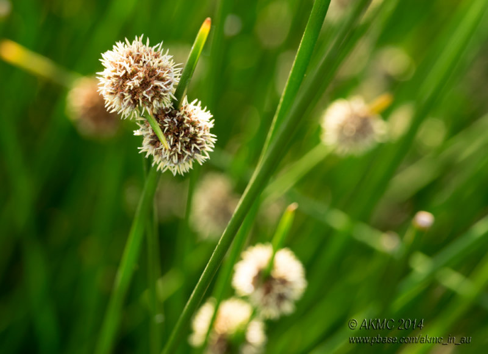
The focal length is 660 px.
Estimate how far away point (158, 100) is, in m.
0.10
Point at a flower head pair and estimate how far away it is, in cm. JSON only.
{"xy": [155, 98], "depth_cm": 10.3}
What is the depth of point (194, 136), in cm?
10.6
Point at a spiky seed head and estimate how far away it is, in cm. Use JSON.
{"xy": [137, 77], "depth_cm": 10.4}
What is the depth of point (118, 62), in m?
0.10
